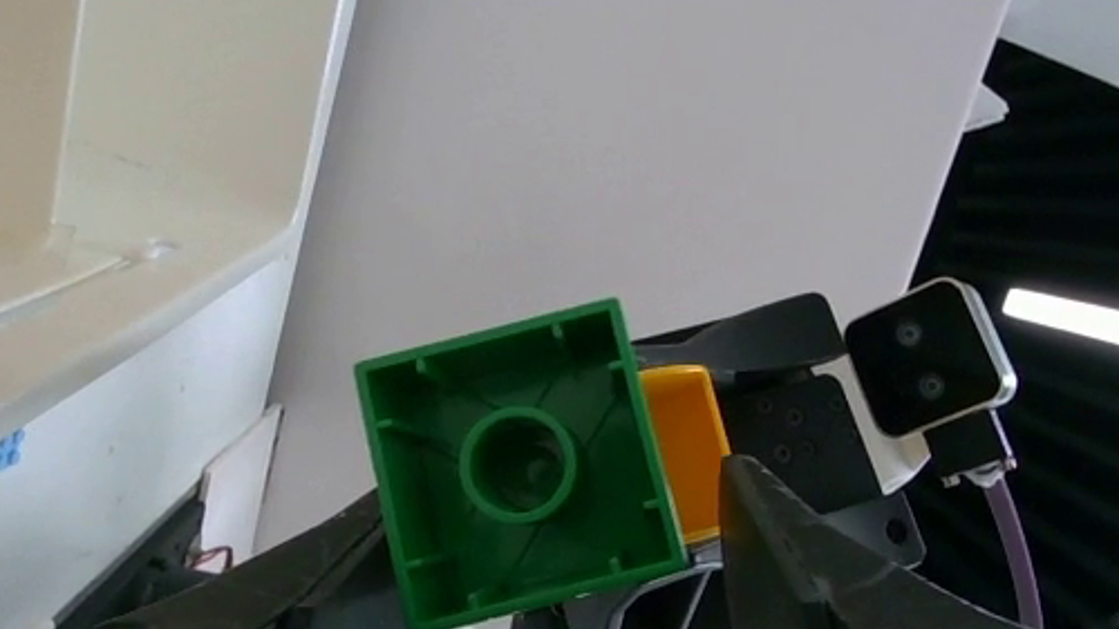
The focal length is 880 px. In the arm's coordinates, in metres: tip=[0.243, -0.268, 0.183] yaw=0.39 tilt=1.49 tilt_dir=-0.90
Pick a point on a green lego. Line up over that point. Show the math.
Green lego: at (520, 466)
Where the gripper would land: (25, 342)
Offset right in the image ≈ 0.022 m
Offset up in the image ≈ 0.029 m, ignoring height (the point only appears below the landing spot because of the viewpoint)
Image right, in the arm's axes = (cos(yaw), sin(yaw)) = (cos(0.39), sin(0.39)) = (0.925, 0.380)
Image up, in the arm's axes = (-sin(yaw), cos(yaw)) = (-0.380, 0.925)
Move = offset right × image right + offset up × image up = 0.022 × (0.925, 0.380) + 0.029 × (-0.380, 0.925) = (0.009, 0.035) m
Target = tip + move = (0.243, -0.268) + (0.009, 0.035) = (0.252, -0.233) m
Length of the move = √(0.009² + 0.035²) = 0.036 m
Lined up to begin with (within 0.02 m)? 0.036 ≥ 0.02, so no
